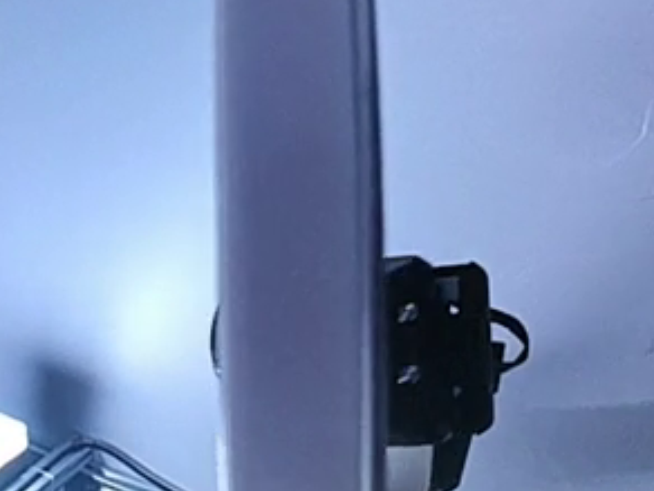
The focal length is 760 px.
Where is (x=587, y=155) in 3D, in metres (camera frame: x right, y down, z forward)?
(0.239, -0.078, 0.664)

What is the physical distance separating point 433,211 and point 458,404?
456mm

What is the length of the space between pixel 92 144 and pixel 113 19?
5.35 inches

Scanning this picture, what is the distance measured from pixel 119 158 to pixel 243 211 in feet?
2.448

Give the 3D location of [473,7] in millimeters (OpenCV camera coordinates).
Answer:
(135, -212, 655)

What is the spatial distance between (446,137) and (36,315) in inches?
20.27

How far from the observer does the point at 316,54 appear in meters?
0.066

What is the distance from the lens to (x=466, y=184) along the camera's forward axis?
0.698 m

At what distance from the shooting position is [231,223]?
6.6cm

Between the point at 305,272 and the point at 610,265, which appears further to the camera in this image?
the point at 610,265

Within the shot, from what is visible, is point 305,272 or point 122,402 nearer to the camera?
point 305,272

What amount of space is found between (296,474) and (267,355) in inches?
0.43

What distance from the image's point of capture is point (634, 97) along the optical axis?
0.640 m

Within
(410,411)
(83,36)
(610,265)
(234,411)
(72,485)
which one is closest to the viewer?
(234,411)

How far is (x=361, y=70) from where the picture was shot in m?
0.067

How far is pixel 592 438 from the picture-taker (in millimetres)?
729

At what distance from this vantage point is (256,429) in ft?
0.214

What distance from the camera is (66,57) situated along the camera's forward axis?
0.765 m

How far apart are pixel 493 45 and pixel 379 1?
4.44 inches

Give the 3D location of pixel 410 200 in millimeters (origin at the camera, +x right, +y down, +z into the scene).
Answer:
(79, -42, 715)

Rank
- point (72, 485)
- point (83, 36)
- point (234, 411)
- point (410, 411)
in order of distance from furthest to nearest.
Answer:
point (72, 485), point (83, 36), point (410, 411), point (234, 411)

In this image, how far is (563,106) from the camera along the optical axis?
658 millimetres

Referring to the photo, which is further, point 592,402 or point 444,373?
point 592,402
